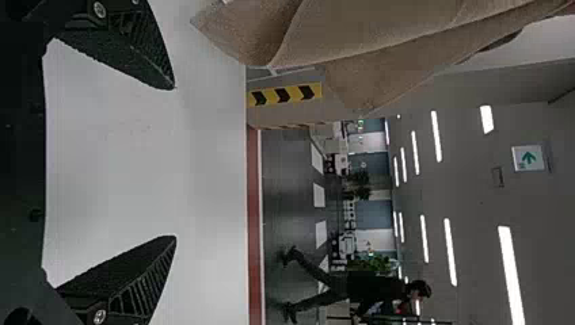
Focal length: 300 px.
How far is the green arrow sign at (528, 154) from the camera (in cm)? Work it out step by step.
Real size ≈ 24.5 cm
Endpoints: (527, 144), (530, 171)
Size in the image = √((530 - 527)² + (171 - 144)²) = 27 px
Distance = focal length · real size / size in the image = 300 · 24.5 / 27 = 272.2 cm
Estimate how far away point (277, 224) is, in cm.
365.2
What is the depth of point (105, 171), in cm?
26.2
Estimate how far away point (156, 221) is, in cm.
32.4
